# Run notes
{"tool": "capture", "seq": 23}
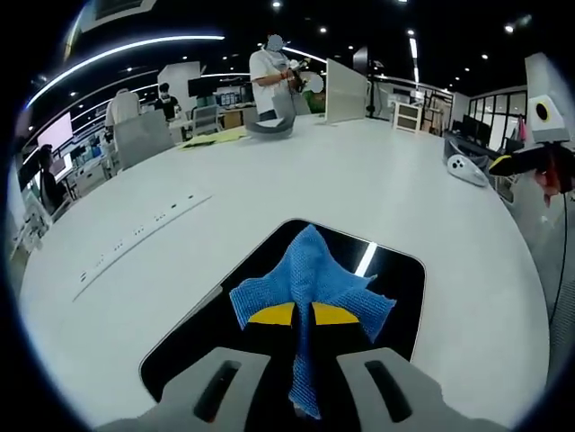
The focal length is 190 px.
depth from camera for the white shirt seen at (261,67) 1.04 m.
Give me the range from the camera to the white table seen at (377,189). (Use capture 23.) 0.29 m.
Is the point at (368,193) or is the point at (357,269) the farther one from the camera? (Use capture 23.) The point at (368,193).
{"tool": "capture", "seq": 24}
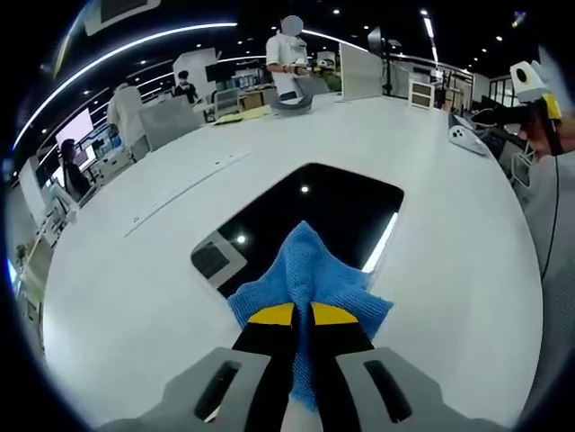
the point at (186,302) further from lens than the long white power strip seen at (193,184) No.
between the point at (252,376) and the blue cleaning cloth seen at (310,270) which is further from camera The blue cleaning cloth seen at (310,270).
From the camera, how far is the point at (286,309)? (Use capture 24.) 0.10 m.
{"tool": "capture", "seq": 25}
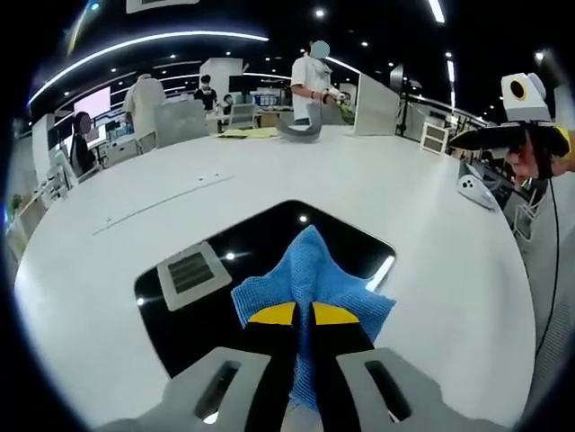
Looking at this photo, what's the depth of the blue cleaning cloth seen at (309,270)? 0.13 m.
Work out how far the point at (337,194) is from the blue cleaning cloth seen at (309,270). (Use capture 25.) 0.19 m.
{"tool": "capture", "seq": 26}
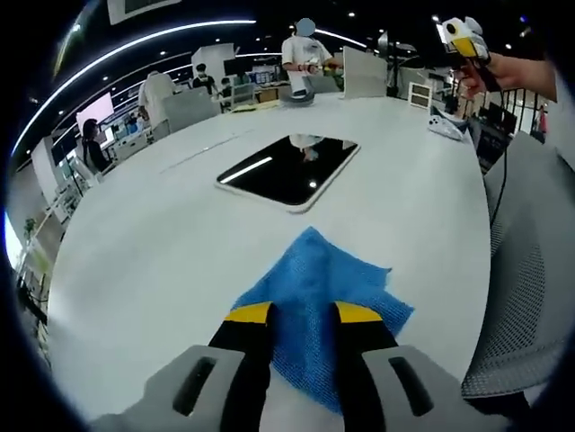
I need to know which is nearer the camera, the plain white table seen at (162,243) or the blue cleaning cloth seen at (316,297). The blue cleaning cloth.
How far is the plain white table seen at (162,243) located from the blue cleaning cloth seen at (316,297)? 0.19 m.
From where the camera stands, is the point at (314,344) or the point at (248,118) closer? The point at (314,344).
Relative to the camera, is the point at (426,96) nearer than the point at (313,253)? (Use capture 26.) No.
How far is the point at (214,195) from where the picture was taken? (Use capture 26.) 0.25 m.
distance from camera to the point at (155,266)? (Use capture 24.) 0.17 m.
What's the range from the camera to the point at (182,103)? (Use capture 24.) 1.12 m.
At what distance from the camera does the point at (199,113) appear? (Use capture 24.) 2.12 m.
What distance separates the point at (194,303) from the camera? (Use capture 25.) 0.12 m.
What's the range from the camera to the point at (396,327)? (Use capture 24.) 0.11 m.
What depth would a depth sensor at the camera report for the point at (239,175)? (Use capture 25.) 0.35 m.
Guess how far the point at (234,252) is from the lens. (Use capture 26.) 0.17 m.
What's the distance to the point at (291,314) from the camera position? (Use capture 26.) 0.11 m.
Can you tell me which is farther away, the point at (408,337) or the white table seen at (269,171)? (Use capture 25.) The white table seen at (269,171).
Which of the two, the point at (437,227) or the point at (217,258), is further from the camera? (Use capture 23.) The point at (437,227).
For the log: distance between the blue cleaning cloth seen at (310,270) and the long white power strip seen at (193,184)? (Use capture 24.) 0.28 m.
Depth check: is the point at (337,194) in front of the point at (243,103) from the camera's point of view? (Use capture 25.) Yes.
